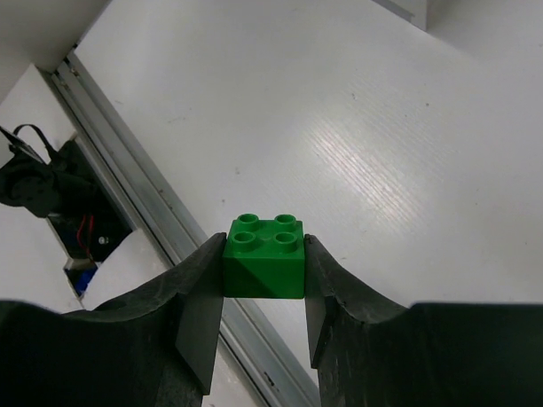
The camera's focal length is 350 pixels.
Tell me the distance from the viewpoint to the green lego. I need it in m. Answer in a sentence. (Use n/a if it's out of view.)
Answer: The depth is 0.124 metres.
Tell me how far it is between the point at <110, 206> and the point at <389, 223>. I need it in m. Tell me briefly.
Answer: Close to 0.369 metres.
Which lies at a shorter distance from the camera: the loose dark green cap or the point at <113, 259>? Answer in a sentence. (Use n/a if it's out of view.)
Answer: n/a
